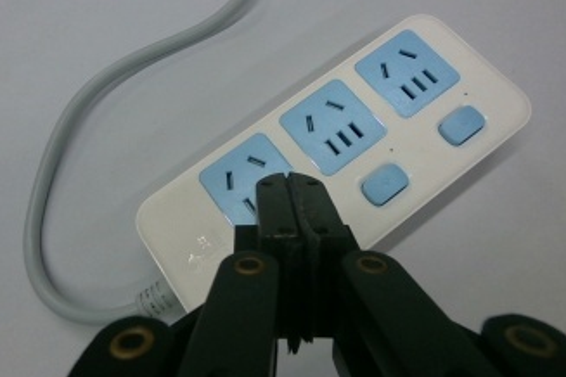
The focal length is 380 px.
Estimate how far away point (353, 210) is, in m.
0.149
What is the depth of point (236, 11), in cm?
22.0
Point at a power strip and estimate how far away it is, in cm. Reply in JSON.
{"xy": [405, 115], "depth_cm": 15.9}
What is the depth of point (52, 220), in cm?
18.9
